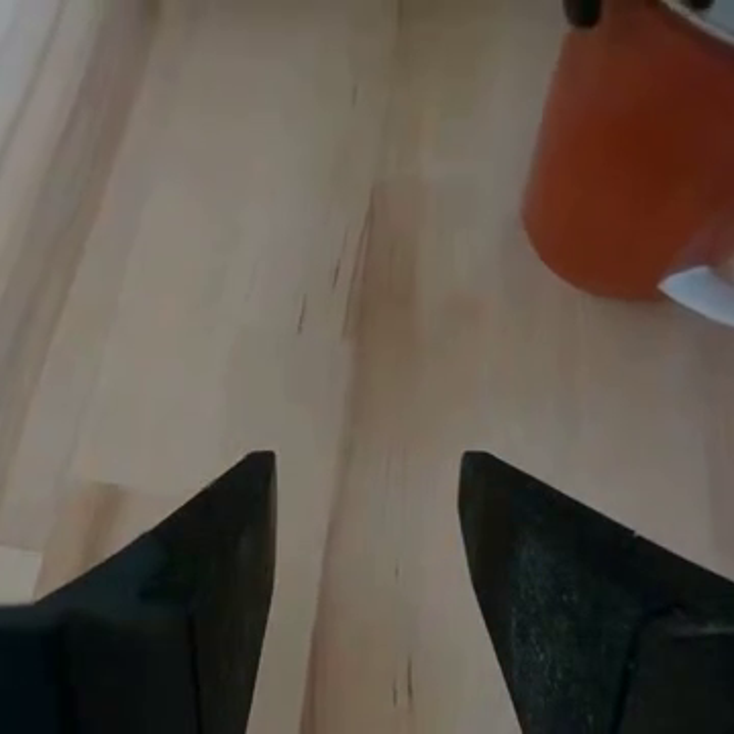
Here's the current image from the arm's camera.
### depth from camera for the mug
0.161 m

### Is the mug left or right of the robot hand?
right

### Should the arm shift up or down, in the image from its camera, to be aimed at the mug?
up

